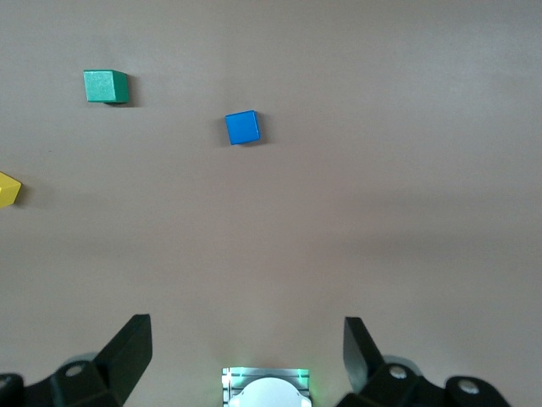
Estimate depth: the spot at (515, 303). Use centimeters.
It's about 67.6 cm away.
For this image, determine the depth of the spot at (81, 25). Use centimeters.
I'd estimate 55.0 cm.
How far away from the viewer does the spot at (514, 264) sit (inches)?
The spot at (514, 264) sits about 25.8 in away.
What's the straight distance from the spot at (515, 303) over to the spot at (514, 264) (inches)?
About 3.5 in, straight-line.
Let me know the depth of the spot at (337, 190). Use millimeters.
Close to 619 mm.
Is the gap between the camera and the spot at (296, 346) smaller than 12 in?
No.
